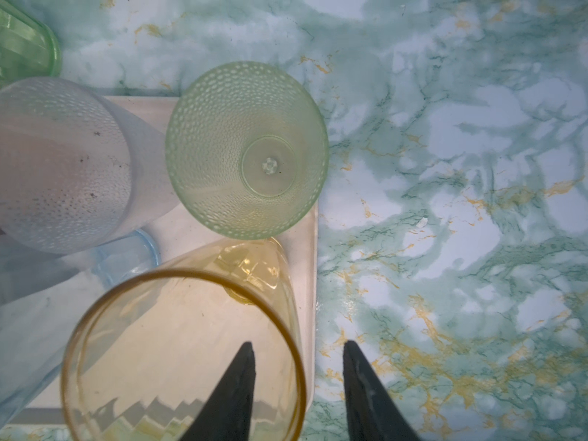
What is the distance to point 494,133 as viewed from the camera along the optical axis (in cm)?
21.1

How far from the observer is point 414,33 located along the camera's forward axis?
0.201 metres

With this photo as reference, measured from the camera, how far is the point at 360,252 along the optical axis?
224mm

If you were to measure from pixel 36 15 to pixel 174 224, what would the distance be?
19.3cm

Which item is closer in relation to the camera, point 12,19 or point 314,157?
point 314,157

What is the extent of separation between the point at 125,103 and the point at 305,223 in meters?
0.172

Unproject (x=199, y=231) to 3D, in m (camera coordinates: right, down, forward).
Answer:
(-0.083, 0.008, 0.220)

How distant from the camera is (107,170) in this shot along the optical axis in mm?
117

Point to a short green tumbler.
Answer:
(246, 153)

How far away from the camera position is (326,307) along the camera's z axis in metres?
0.231

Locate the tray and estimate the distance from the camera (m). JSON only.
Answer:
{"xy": [305, 286], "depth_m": 0.223}

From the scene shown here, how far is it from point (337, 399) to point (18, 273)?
25.2 cm

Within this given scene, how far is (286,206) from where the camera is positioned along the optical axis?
11.9 cm

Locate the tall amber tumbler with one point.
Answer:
(154, 344)

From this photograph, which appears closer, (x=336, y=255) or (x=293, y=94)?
(x=293, y=94)

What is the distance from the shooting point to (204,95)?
0.112 meters

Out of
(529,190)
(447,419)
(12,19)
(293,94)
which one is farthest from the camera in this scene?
(447,419)

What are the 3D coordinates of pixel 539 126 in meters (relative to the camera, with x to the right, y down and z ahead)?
(0.215, -0.078, 0.210)

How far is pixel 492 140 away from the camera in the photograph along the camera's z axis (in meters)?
0.212

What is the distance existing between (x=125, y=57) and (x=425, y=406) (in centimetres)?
40.3
